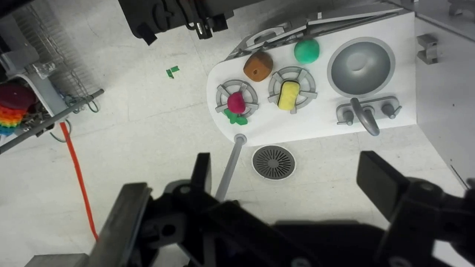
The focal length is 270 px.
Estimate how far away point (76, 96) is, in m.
1.58
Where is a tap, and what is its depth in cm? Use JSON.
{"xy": [365, 116], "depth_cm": 62.0}
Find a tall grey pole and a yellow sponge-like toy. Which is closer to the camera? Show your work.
Tall grey pole: at (230, 166), depth ≈ 83.6 cm
Yellow sponge-like toy: at (288, 95), depth ≈ 75.8 cm
Depths: 75.8 < 83.6
Closer to the camera: yellow sponge-like toy
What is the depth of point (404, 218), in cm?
8.7
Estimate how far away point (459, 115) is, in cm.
50.9
